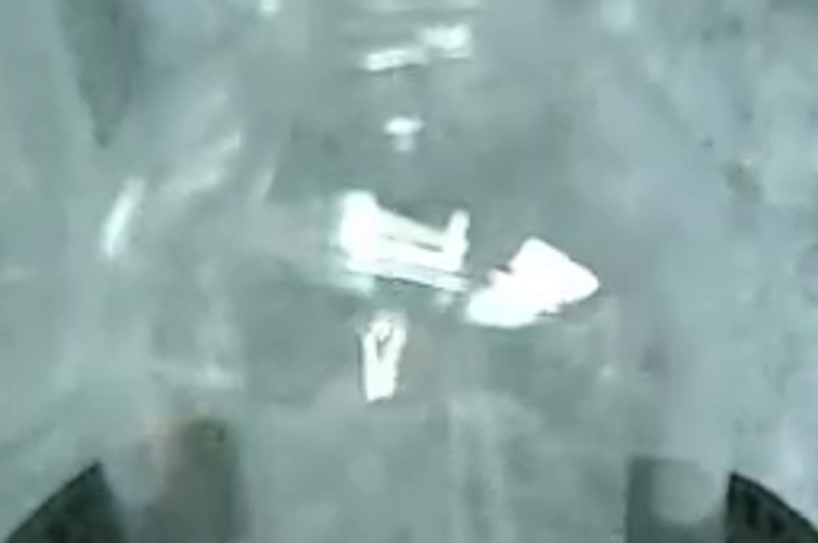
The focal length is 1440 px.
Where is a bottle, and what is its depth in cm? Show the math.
Location: (397, 234)
Opposite edges: (146, 369), (712, 361)
Span in pixels = sqrt((712 - 146)^2 + (369 - 361)^2) = 566 px
Real span: about 4.7 cm
Depth = focal length * real span / span in pixels = 1440 * 4.7 / 566 = 12.0 cm
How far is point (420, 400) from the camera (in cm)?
11.9
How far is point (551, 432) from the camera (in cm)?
12.0
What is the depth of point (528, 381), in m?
0.118
